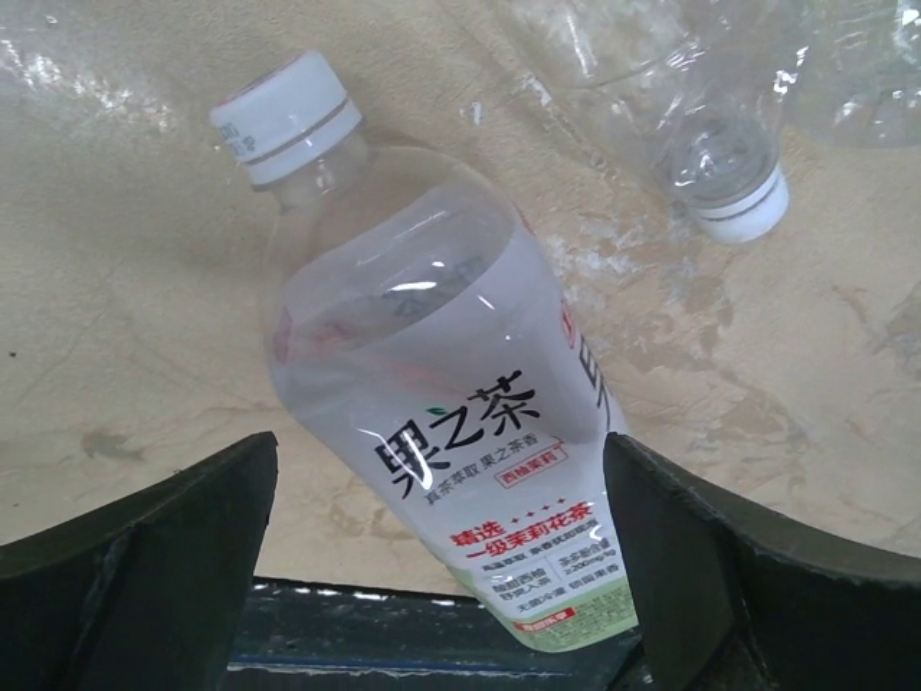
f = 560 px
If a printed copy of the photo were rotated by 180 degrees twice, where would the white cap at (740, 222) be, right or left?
right
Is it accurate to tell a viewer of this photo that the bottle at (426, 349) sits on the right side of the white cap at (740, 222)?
no
